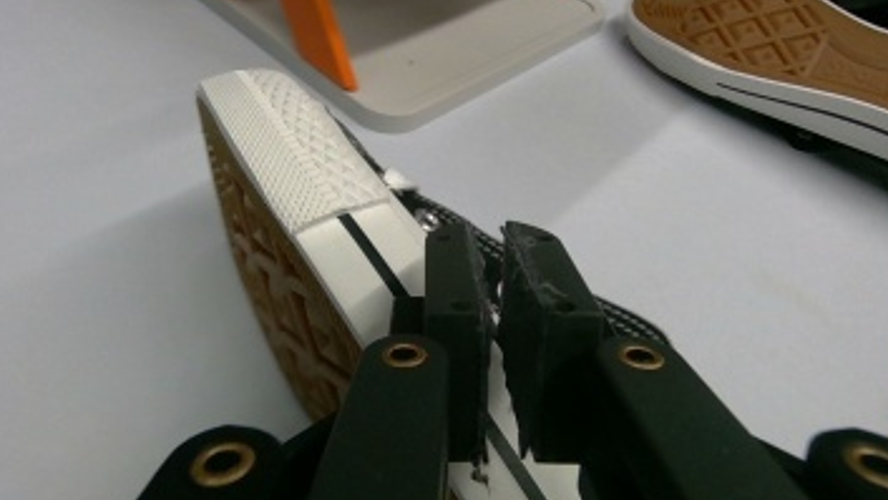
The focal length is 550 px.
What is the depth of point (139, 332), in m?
0.189
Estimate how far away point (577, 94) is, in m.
0.344
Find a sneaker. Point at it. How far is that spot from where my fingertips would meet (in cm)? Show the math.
Where the fingertips would meet: at (486, 267), depth: about 11.4 cm
Sneaker: at (735, 28), depth: about 34.7 cm
Ahead = object depth - fingertip depth = 34.7 - 11.4 = 23.3 cm
Right of the fingertips: about 17.9 cm
Down from the fingertips: about -13.7 cm
Total distance = sqrt(ahead^2 + right^2 + down^2) = sqrt(23.3^2 + 17.9^2 + (-13.7)^2) = 32.4 cm
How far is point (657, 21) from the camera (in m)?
0.372
